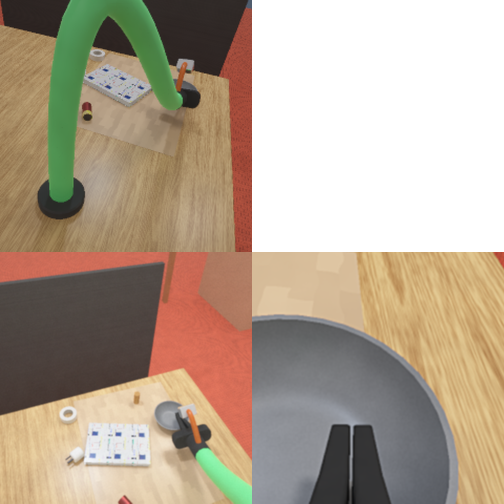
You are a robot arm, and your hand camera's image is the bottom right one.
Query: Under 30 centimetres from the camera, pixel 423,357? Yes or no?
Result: Yes.
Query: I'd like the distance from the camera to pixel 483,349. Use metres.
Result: 0.201 metres.
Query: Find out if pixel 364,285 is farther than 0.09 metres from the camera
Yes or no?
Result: Yes.
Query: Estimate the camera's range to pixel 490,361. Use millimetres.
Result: Its depth is about 196 millimetres.
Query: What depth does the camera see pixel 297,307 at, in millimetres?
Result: It's about 185 millimetres away.
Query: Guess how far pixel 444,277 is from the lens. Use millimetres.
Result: 242 millimetres from the camera.
